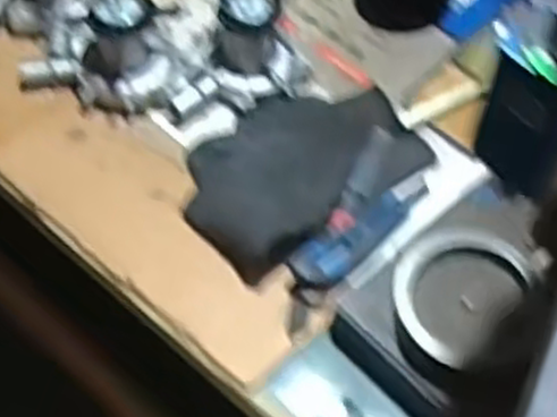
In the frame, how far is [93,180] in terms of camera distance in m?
0.87

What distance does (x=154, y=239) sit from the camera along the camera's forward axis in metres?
0.83

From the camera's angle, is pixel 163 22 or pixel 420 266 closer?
pixel 420 266

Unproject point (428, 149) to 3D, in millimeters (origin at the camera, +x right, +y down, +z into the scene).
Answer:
(156, -62, 890)

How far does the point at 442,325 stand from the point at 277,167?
0.722 ft

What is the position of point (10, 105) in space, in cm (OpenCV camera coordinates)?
(-27.1, -10.6, 92.2)

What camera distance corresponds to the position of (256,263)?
77.6cm

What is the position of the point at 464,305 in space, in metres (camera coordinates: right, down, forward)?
(0.160, 0.084, 0.735)

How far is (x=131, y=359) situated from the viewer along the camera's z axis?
1.57 meters

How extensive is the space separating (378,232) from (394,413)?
17.8 centimetres

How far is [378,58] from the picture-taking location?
96.7 centimetres

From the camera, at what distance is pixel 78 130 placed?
0.90 m

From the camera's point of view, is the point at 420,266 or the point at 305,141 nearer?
the point at 420,266

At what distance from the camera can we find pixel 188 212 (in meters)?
0.84

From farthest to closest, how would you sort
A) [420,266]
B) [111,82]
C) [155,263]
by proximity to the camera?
1. [111,82]
2. [155,263]
3. [420,266]

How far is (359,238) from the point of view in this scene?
0.82 meters

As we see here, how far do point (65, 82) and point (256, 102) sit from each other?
19.5cm

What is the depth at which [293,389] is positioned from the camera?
758 mm

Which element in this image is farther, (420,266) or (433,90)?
(433,90)

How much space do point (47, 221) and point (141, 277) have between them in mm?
112

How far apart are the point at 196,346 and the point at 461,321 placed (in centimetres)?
23.3

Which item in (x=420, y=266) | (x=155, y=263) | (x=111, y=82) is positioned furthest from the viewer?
(x=111, y=82)

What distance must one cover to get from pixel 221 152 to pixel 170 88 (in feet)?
0.32
